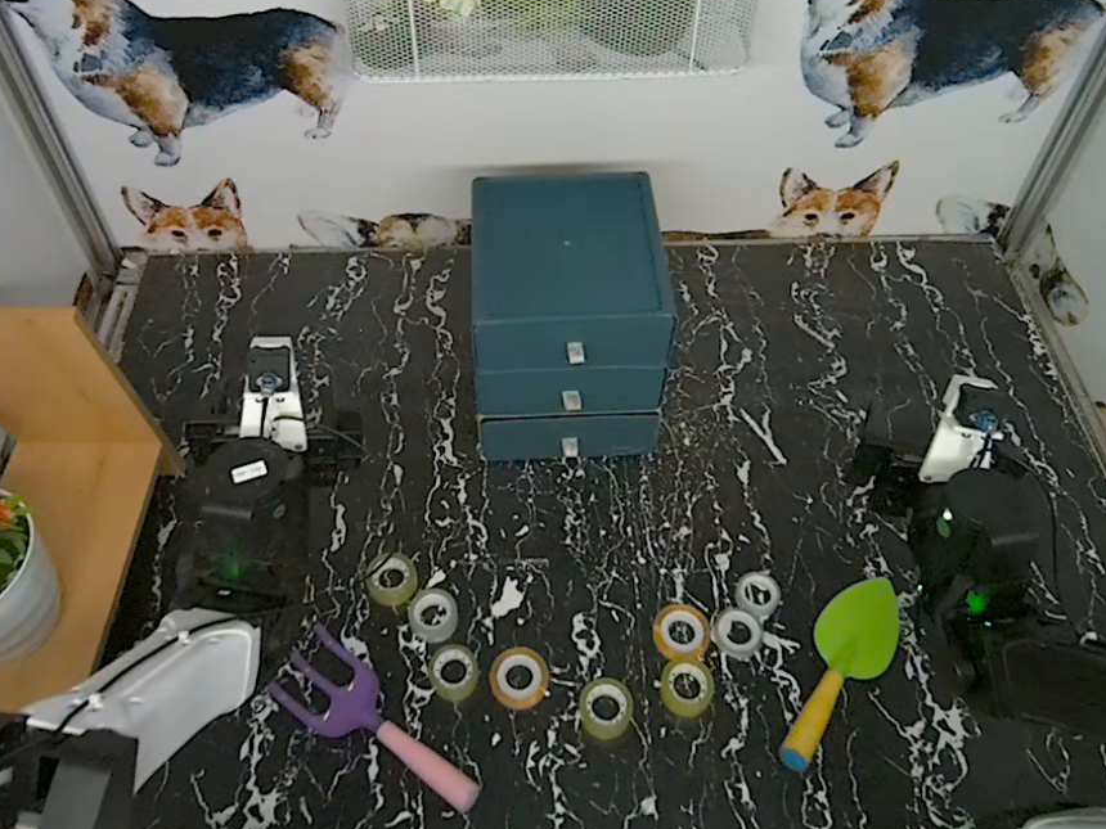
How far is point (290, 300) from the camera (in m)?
1.198
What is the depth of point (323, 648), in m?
0.904
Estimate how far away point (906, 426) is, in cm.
106.7
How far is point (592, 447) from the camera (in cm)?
101.2
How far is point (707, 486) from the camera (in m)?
1.019
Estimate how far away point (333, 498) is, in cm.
101.0
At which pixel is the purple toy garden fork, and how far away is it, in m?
(351, 707), 0.867 m
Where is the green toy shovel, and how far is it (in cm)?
(857, 635), 91.4 cm
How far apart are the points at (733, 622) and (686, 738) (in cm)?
11.9
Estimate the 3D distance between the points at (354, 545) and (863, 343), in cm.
63.4
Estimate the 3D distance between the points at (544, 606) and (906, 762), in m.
0.345
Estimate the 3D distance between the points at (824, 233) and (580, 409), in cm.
52.4
